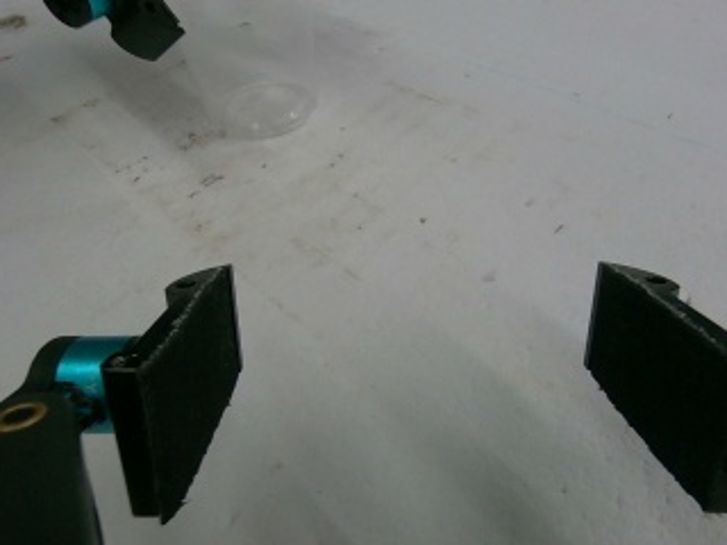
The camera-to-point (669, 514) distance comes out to 105 millimeters.
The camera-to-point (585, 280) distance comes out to 144 millimeters.
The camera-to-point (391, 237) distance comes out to 161 millimeters.
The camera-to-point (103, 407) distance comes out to 69 millimeters.
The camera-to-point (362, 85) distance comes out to 229 millimeters.
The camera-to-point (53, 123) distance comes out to 222 millimeters.
